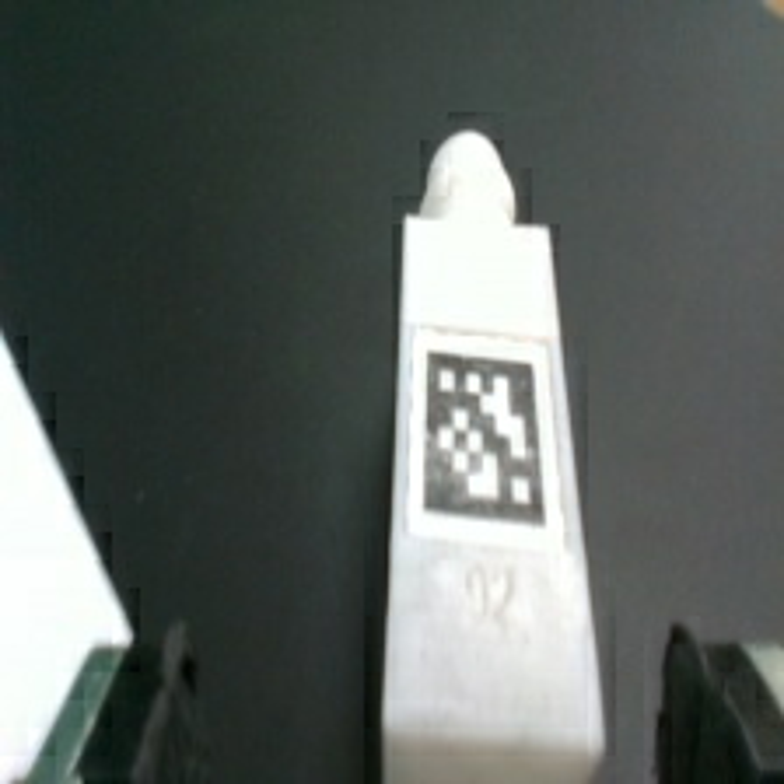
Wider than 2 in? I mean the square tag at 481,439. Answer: No.
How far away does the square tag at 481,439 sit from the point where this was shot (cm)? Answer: Roughly 9.5 cm.
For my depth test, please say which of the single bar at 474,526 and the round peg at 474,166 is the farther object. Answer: The round peg.
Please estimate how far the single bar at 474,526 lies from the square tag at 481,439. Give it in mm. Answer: Roughly 10 mm.
